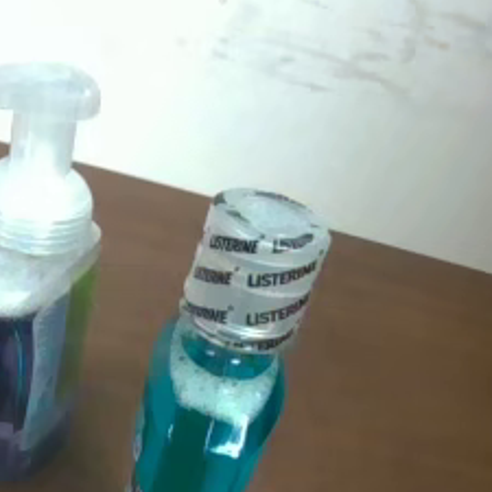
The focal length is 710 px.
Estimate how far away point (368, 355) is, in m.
0.48
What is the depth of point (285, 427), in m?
0.40
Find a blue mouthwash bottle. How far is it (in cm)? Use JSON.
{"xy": [213, 390], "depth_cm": 18.5}
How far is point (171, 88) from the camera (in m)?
0.56
